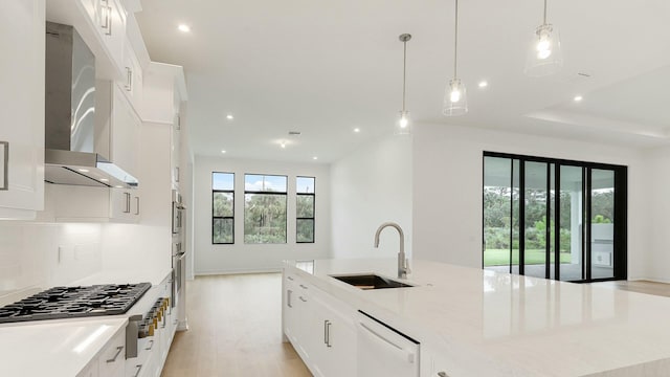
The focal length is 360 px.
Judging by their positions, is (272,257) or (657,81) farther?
(272,257)

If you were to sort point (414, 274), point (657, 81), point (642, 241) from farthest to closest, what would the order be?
point (642, 241)
point (657, 81)
point (414, 274)

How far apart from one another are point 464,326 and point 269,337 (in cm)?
308

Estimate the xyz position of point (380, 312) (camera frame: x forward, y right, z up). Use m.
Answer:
(1.69, 0.21, -0.58)

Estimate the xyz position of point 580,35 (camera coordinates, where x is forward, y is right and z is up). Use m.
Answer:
(3.05, 2.06, 1.29)

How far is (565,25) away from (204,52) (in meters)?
3.11

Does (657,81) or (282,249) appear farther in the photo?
(282,249)

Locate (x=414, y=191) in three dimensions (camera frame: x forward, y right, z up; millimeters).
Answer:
(5805, 1259, -42)

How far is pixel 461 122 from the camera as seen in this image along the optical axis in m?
5.92

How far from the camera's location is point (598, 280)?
7523 mm

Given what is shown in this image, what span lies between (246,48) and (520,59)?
2639mm

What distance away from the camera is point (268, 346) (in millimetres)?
3703

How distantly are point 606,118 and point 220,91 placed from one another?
6.31m

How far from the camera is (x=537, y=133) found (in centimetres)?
661

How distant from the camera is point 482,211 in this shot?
20.4 ft

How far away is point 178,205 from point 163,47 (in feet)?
4.86

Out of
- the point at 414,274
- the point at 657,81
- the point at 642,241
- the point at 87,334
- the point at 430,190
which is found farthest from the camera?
the point at 642,241

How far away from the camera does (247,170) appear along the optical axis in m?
9.31

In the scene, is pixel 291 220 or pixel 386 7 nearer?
pixel 386 7

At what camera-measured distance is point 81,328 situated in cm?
150

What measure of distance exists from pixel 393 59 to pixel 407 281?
7.24 feet

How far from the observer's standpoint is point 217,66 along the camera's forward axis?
3.72m

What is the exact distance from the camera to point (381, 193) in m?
6.83
